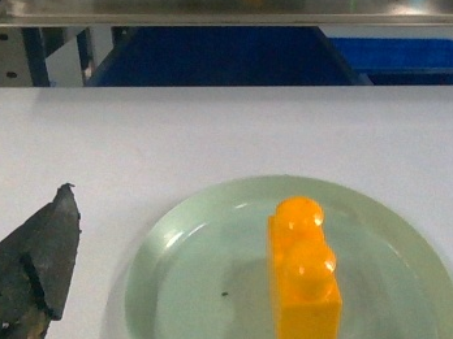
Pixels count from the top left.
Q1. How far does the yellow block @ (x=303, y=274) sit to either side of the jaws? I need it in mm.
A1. My estimate is 23 mm right.

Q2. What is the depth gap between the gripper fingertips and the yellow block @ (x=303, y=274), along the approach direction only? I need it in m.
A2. 0.104 m or so.

